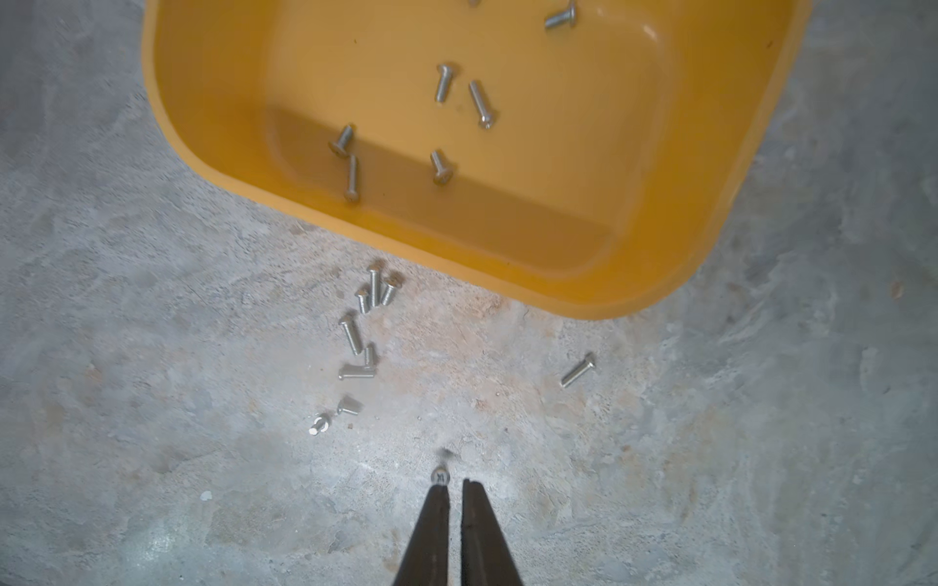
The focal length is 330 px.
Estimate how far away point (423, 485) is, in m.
0.219
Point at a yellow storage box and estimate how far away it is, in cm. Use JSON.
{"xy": [634, 151], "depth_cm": 18.6}
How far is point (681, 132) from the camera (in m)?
0.168
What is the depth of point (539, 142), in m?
0.189
